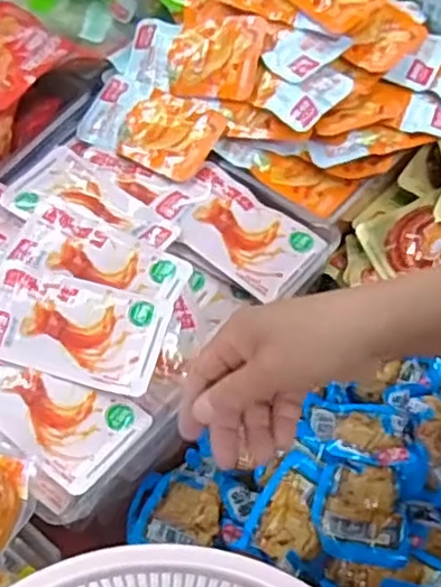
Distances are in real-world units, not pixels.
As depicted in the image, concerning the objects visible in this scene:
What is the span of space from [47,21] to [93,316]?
0.29 metres

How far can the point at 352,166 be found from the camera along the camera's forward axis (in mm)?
603

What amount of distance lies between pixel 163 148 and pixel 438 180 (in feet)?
0.78

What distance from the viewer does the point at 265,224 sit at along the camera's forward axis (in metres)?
0.57

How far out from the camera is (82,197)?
1.849 ft

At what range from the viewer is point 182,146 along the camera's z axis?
1.952 feet

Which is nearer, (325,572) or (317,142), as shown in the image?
(325,572)

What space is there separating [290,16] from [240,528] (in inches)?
15.84

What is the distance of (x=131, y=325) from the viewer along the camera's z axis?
50.4cm

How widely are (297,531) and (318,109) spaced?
323 mm

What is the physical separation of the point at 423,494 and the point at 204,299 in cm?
21.5

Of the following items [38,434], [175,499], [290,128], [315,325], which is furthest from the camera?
[290,128]

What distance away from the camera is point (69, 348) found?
1.620 feet

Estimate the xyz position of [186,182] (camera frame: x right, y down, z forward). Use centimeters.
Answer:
(-2.7, -8.5, 58.4)

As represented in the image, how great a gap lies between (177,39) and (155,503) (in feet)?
1.24

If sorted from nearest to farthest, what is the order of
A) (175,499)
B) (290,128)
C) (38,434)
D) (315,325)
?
1. (315,325)
2. (38,434)
3. (175,499)
4. (290,128)

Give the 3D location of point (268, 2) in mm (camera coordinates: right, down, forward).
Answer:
(37, -229, 618)

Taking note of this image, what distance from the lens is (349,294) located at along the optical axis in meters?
0.39

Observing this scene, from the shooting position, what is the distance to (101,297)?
1.678 ft

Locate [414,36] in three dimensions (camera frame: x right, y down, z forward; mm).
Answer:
(154, -203, 626)

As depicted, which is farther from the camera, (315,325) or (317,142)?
(317,142)

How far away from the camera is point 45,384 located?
0.48 meters

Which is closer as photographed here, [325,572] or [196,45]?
[325,572]
